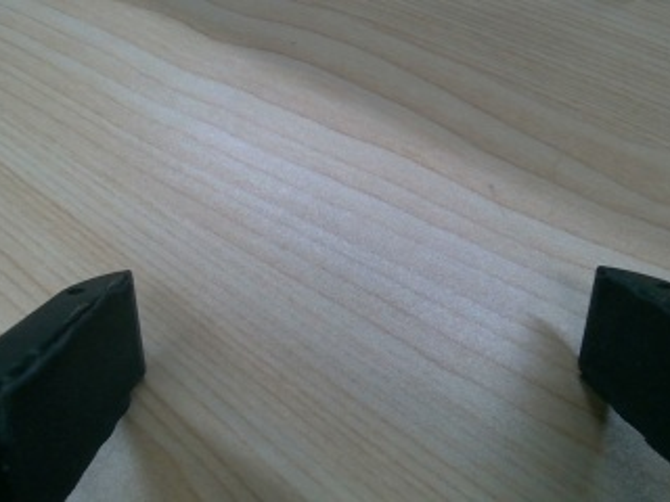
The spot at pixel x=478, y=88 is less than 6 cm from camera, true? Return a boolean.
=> False
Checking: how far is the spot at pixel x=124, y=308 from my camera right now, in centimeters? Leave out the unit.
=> 7.5
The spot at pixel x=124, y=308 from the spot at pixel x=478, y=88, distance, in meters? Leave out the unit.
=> 0.113
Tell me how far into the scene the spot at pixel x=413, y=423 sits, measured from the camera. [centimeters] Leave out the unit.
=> 9.2
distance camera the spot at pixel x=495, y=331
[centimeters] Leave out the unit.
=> 10.1
